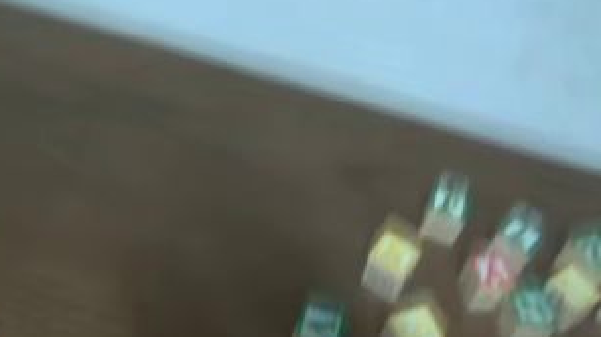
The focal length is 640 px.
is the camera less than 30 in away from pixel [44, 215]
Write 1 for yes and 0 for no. 1
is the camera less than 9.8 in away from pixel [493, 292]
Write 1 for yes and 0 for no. 0
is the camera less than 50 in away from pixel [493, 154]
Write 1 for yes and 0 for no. 1
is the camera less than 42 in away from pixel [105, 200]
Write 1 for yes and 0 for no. 1
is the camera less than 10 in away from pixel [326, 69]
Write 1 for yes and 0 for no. 0
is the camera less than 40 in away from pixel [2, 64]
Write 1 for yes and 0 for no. 1
